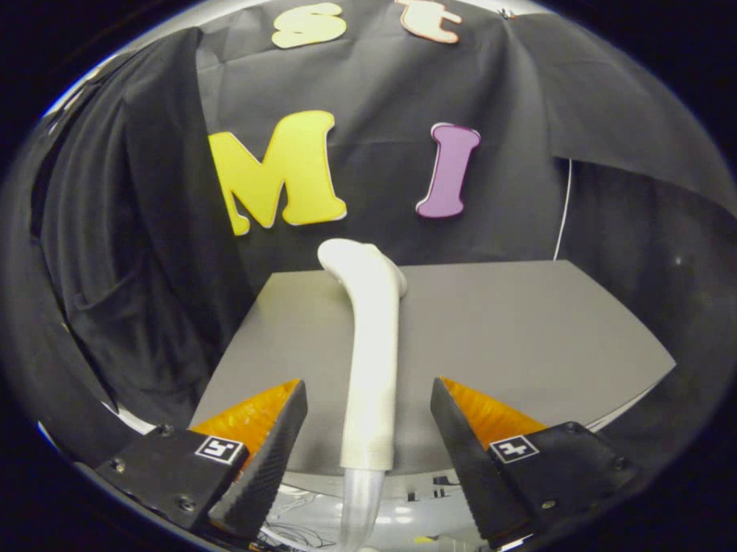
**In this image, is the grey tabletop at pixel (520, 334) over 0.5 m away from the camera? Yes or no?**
No

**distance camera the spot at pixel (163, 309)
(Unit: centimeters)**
17.1 cm

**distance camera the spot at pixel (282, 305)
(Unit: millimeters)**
291 mm

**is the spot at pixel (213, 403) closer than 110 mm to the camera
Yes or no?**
No

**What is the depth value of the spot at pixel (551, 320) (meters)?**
0.228 m

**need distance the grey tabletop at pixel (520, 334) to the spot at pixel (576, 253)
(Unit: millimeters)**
590 mm

